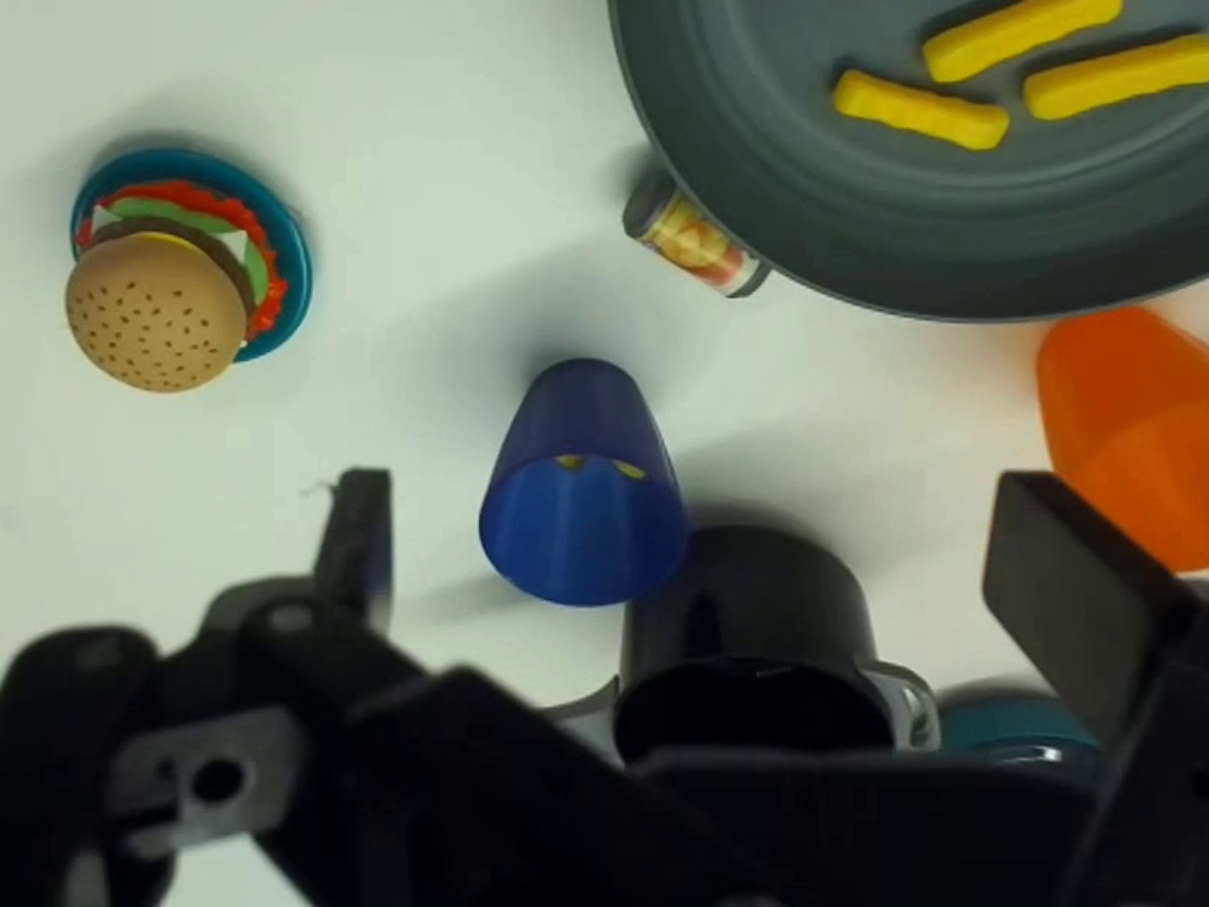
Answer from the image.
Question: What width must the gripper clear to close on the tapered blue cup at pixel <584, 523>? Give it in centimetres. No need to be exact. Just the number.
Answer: 7

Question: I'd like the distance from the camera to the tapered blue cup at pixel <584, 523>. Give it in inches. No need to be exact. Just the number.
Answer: 17

